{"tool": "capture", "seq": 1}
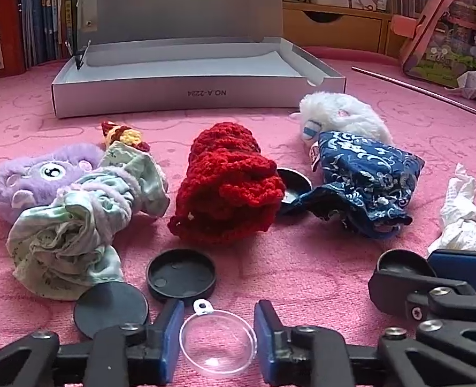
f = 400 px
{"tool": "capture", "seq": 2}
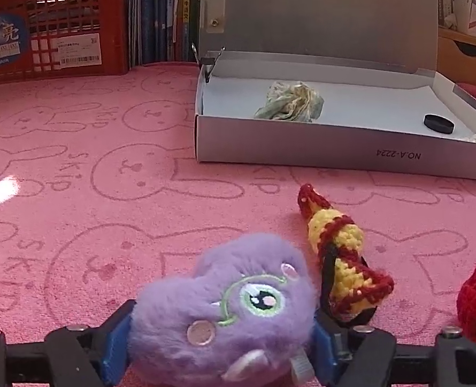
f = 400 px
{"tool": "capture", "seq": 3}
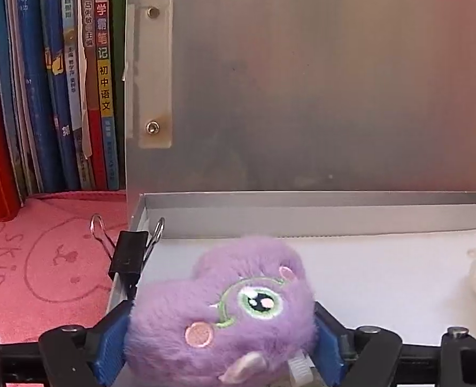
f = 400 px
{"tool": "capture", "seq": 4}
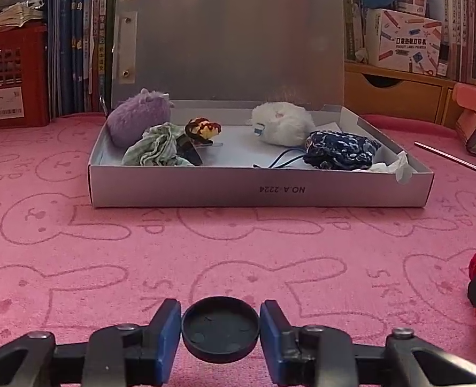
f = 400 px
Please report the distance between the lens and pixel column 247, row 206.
0.318 meters
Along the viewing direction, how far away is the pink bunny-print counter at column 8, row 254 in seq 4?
0.236 meters
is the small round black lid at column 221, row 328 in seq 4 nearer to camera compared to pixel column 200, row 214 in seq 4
yes
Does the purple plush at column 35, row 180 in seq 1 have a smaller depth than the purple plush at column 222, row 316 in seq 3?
no
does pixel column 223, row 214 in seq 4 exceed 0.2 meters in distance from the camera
yes
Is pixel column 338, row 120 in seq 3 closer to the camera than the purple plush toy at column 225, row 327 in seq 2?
no
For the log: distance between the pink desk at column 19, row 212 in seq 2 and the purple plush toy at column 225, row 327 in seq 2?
0.176 meters
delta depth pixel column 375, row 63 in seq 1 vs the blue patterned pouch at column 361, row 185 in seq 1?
0.419 meters
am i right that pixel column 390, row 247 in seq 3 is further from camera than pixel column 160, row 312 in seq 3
yes
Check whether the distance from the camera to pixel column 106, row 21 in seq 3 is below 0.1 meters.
no
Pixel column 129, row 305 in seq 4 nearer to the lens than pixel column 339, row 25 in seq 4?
yes
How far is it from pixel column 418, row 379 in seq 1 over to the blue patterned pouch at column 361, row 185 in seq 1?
0.164 meters
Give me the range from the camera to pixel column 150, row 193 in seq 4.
0.301 meters
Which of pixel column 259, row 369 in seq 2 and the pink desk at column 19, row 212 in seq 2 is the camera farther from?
the pink desk at column 19, row 212 in seq 2
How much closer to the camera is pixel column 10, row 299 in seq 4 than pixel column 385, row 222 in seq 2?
0.040 meters
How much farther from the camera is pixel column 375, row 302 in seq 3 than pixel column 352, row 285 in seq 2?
0.039 meters
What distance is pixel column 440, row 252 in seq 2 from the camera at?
0.215 meters
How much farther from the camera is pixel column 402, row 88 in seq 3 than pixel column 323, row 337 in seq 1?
0.158 meters
